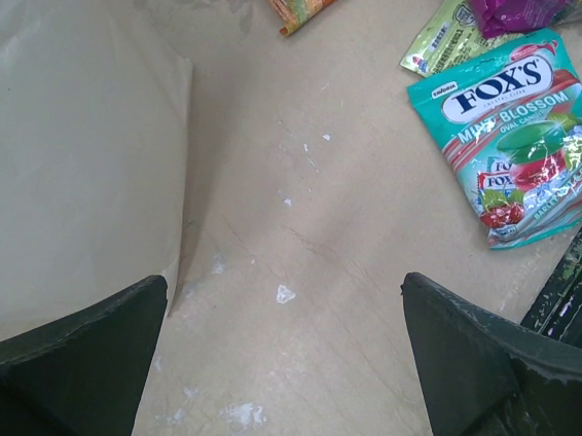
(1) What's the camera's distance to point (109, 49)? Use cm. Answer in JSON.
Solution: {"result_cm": 23.4}
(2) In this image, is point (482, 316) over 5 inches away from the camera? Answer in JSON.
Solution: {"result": false}
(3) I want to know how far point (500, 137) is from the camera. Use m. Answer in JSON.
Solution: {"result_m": 0.324}
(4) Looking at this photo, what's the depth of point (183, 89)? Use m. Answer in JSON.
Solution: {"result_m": 0.375}
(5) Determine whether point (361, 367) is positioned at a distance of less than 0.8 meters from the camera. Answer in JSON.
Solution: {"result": true}
